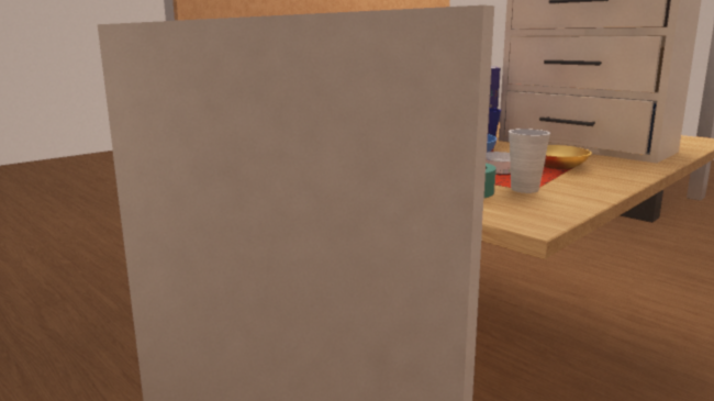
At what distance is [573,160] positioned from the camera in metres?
1.14

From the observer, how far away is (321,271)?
0.81m

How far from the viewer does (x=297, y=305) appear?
87.4 cm

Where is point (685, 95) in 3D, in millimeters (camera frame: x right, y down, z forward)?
(826, -264, 1307)

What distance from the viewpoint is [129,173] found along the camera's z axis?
1276 millimetres

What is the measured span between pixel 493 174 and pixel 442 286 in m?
0.39

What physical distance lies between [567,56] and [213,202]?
3.044 ft

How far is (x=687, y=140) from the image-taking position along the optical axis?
1522 mm

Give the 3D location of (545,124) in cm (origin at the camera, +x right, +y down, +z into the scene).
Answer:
(49.9, -20.0, 139.6)

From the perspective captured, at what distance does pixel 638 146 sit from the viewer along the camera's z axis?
124.3 cm

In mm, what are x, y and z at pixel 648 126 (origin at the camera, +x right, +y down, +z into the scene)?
(680, -171, 1220)

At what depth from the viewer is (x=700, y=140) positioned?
1.52 m

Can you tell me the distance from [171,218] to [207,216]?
15.7 cm

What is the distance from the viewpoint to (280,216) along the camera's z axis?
85.7cm

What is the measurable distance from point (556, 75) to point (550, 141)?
0.17 meters

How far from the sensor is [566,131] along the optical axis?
135.9 centimetres

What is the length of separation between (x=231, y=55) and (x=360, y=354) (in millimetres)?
509
